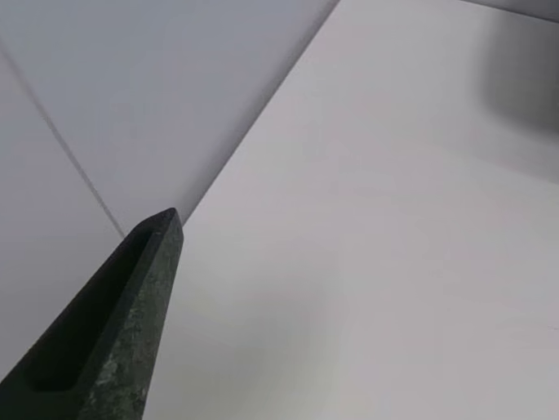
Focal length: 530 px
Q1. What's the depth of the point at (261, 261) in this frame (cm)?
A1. 39.6cm

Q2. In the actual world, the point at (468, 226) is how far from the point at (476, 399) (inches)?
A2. 5.2in

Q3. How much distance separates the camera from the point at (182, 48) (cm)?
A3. 37.5cm

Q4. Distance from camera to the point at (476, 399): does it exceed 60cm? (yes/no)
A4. no

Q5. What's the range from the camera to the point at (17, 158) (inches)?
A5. 11.2in

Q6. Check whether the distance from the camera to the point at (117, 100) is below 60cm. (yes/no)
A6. yes

